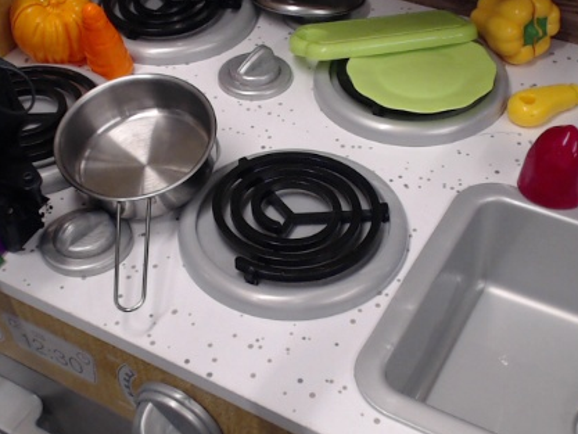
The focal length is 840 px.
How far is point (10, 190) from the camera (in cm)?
45.4
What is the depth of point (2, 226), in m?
0.470
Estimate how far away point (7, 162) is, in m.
0.451
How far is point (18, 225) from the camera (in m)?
0.486
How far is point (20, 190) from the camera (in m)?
0.460
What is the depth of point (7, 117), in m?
0.459
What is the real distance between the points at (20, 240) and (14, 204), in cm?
3.1
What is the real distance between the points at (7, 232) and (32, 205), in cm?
2.9
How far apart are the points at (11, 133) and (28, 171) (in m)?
0.031
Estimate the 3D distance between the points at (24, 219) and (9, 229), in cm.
2.1
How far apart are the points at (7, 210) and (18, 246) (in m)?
0.036
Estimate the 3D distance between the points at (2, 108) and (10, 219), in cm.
6.0
